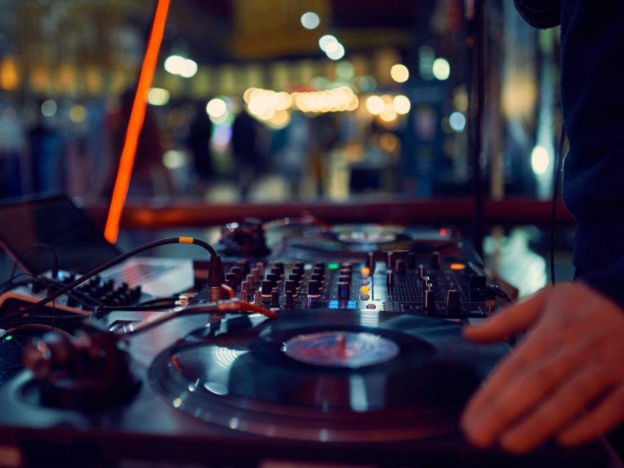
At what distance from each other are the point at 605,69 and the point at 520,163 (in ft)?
22.6

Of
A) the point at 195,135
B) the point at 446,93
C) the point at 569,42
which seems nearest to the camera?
the point at 569,42

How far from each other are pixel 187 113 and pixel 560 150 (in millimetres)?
15475

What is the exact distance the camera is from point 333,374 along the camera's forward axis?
54cm

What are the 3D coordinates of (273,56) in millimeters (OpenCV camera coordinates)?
(-954, -4355, 15338)

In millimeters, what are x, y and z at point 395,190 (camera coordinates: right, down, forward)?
(1204, -634, 9016)

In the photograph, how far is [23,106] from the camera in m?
5.75

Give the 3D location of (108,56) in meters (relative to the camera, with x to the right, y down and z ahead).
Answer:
(-2.45, -2.13, 7.48)

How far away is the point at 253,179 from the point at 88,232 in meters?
8.84

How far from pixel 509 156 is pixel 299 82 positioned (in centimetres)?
813

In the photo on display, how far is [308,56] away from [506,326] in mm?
15345

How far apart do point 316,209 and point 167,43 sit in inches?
415

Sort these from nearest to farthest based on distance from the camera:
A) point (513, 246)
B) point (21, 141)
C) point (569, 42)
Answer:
point (569, 42)
point (513, 246)
point (21, 141)

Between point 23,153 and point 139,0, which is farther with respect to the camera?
point 139,0

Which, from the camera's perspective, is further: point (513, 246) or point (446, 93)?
point (446, 93)

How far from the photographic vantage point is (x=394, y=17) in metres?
13.0

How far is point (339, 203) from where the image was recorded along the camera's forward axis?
91.1 inches

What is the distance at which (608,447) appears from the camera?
561mm

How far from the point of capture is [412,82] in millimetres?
8290

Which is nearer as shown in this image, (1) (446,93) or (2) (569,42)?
(2) (569,42)

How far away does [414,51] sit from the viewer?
1360 cm

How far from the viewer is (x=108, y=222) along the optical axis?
67.8 inches

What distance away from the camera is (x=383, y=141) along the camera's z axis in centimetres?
1295
